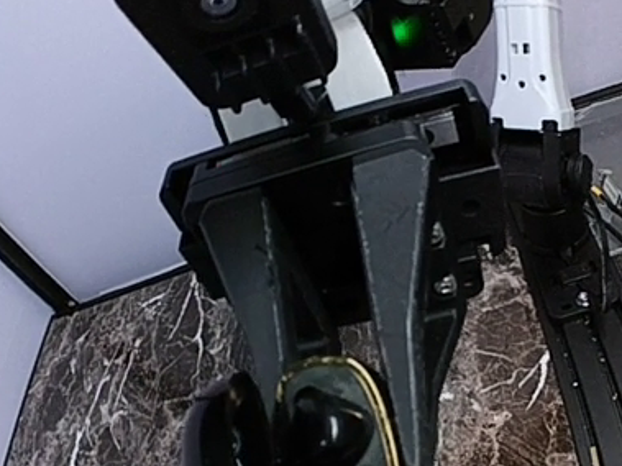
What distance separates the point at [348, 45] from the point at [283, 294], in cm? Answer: 7.2 centimeters
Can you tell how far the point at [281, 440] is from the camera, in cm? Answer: 10.3 centimeters
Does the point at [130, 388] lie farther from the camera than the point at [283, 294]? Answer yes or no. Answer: yes
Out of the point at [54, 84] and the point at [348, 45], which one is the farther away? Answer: the point at [54, 84]
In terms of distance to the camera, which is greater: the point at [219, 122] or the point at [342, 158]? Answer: the point at [219, 122]
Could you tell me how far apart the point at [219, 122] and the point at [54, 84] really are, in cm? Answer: 59.4 centimeters
